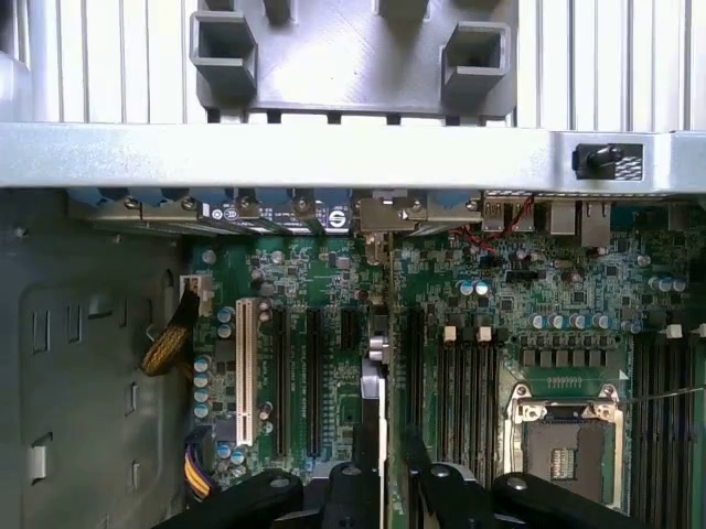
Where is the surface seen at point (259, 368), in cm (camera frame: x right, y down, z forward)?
(-5.7, 6.1, 26.6)

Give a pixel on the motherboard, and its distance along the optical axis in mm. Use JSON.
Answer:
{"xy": [496, 299], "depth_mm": 269}

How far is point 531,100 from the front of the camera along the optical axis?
291 mm

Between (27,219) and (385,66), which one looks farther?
(385,66)

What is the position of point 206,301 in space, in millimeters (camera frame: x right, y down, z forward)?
(-84, 18, 251)

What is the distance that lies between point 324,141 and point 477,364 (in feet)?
0.646

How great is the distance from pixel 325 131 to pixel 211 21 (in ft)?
0.584

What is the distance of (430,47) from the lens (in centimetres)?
28.4

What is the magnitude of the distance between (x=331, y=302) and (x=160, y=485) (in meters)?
0.138

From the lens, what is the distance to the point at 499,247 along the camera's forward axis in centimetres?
26.6

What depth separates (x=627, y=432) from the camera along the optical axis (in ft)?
0.898

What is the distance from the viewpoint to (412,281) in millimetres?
268

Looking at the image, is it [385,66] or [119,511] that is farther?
[385,66]

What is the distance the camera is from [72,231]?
0.157 meters

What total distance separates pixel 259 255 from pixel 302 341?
0.193ft

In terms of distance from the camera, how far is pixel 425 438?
0.268 meters

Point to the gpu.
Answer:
[374,409]

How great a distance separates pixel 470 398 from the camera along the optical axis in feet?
0.883

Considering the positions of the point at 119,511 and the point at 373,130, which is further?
the point at 119,511
